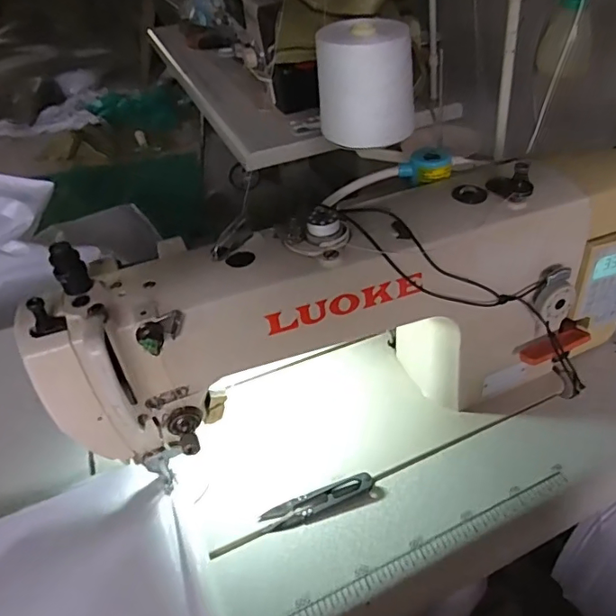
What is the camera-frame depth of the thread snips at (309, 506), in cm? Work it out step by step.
Edges: (263, 528), (375, 480)
Physical size across the line of sight ≈ 10.9 cm
Size in the image = √((375 - 263)² + (528 - 480)²) = 122 px
Focal length ≈ 530 px
Distance = focal length × physical size / size in the image = 530 × 10.9 / 122 = 47.4 cm
